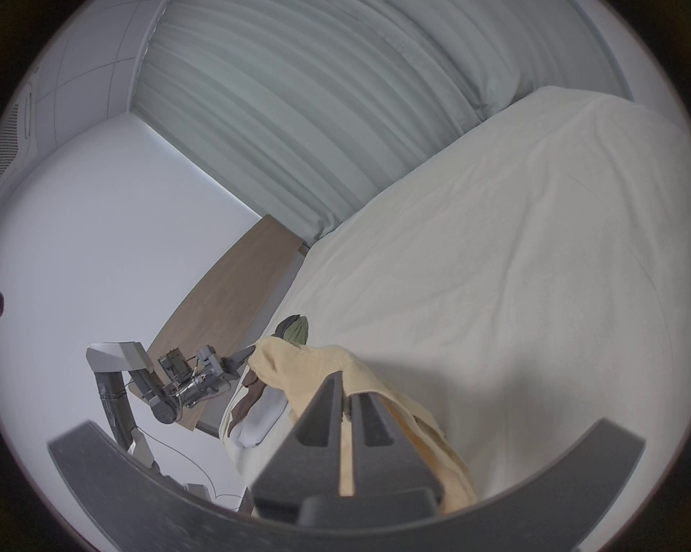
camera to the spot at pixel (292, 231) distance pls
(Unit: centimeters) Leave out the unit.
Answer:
145.5
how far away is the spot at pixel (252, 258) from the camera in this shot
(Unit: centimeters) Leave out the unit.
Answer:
120.6
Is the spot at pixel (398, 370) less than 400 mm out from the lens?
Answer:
yes
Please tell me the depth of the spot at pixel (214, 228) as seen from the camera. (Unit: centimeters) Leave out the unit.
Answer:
117.3
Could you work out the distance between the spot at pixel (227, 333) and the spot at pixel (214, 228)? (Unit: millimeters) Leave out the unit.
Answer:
776
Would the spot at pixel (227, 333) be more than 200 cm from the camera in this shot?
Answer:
no
